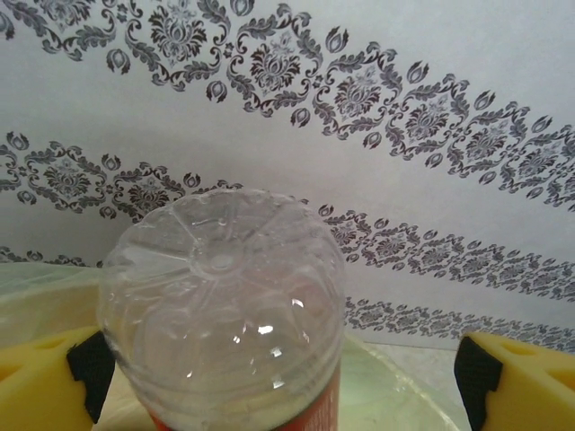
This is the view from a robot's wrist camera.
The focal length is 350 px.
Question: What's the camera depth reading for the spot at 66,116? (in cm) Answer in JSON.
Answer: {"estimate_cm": 23.1}

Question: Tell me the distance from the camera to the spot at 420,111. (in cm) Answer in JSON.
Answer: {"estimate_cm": 25.2}

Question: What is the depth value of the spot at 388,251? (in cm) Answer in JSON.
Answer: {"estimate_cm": 37.1}

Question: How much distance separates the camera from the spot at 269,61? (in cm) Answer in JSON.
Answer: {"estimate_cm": 21.7}

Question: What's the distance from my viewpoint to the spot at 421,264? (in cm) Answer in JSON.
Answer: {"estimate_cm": 39.4}

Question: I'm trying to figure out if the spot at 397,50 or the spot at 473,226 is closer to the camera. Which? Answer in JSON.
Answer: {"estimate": "spot at 397,50"}

